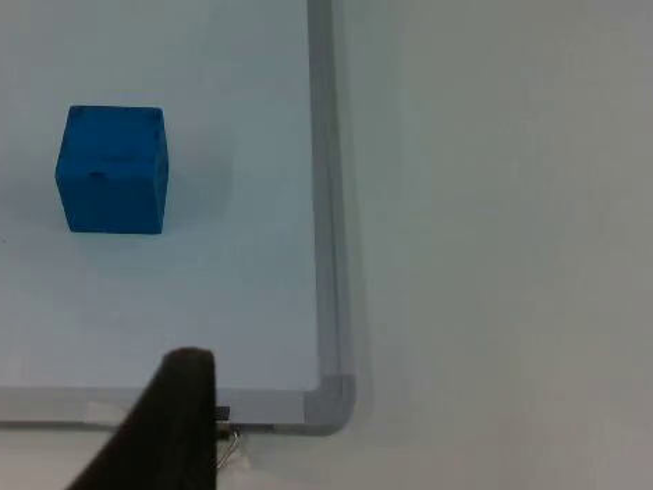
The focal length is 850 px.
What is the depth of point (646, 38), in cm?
56.0
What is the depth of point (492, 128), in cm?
51.1
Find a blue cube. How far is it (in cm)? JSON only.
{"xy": [112, 171], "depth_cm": 41.9}
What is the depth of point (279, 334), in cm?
41.8
